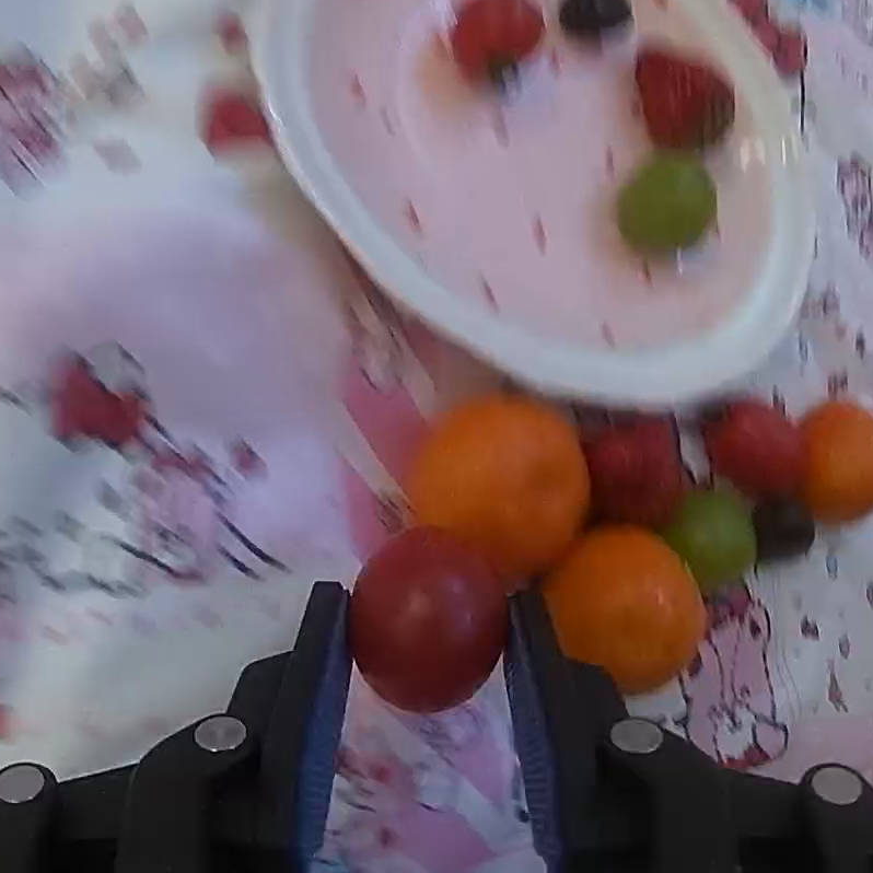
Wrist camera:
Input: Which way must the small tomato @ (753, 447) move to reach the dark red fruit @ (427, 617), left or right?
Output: Left
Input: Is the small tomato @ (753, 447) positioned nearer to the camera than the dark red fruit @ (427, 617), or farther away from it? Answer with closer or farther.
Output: Farther
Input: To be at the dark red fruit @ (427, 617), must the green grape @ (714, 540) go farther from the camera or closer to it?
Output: Closer
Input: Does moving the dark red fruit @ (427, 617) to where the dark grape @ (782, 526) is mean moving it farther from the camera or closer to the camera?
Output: Farther
